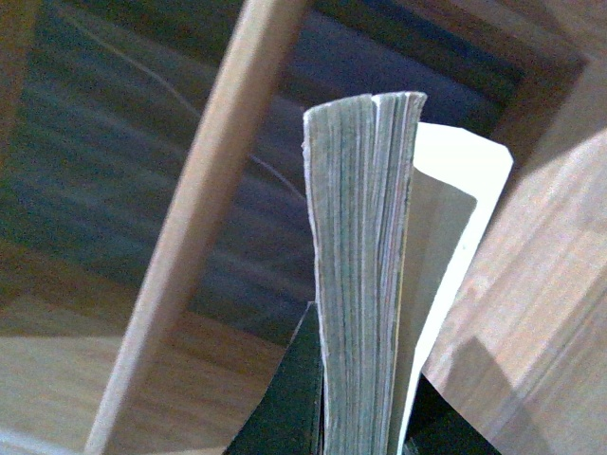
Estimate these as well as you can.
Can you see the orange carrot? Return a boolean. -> false
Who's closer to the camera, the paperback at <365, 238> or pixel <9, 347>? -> paperback at <365, 238>
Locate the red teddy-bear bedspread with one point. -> not visible
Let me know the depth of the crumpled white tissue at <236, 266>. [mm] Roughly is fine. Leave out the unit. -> not visible
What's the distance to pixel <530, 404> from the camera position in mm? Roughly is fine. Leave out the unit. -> 344
